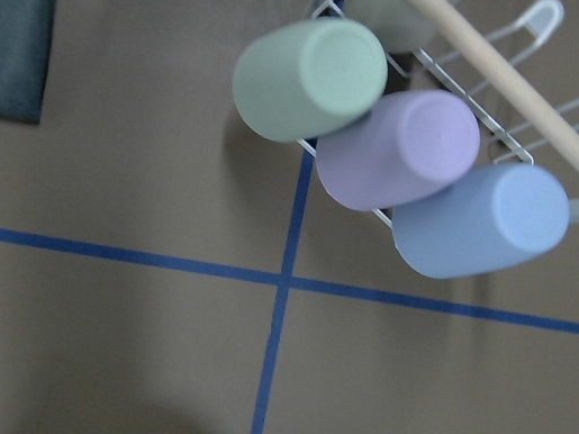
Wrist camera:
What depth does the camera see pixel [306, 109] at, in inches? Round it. 12 inches.
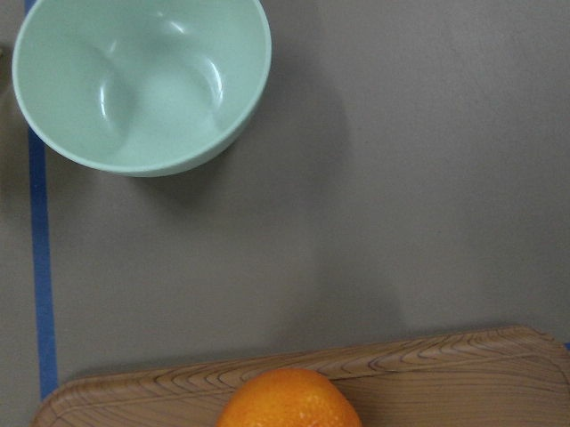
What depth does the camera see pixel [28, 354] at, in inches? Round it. 9 inches.
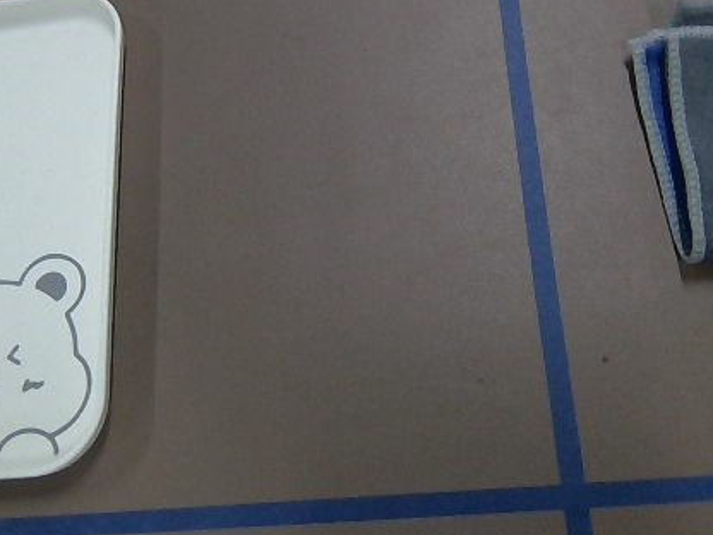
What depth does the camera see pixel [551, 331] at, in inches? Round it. 14 inches.
